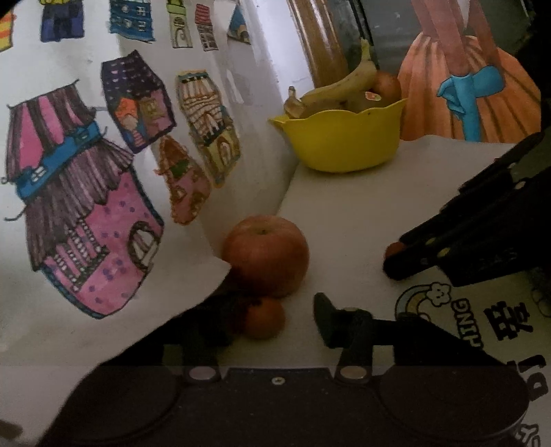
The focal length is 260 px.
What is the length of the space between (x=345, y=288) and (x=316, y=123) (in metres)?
0.214

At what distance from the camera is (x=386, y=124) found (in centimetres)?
29.5

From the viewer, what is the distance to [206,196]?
0.603ft

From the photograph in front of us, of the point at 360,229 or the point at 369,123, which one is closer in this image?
the point at 360,229

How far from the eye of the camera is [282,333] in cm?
16.9

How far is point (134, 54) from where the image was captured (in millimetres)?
115

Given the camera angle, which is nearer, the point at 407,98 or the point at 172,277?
the point at 172,277

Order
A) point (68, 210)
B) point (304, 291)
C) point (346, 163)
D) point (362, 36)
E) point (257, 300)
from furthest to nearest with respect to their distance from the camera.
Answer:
point (362, 36) → point (346, 163) → point (304, 291) → point (257, 300) → point (68, 210)

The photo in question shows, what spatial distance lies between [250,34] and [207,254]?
38.1 centimetres

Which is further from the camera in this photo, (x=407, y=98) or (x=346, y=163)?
(x=407, y=98)

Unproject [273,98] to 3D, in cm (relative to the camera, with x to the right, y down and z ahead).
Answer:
(-0.7, -24.6, 40.7)

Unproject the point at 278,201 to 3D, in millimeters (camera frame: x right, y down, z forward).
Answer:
(1, -49, 345)

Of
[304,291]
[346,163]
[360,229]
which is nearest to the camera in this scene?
[304,291]

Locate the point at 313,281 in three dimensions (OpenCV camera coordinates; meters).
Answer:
(0.029, 0.035, 0.205)

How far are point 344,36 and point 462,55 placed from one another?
34.7 centimetres

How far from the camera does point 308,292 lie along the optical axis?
0.644 ft

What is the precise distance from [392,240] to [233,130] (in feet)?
0.617

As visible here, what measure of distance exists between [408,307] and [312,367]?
7.6cm

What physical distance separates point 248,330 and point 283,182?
26.5 cm

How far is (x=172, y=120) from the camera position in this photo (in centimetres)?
15.5

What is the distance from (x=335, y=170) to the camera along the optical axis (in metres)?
0.352

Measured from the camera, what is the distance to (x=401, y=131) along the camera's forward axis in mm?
639

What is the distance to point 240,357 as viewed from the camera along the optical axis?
15.9cm
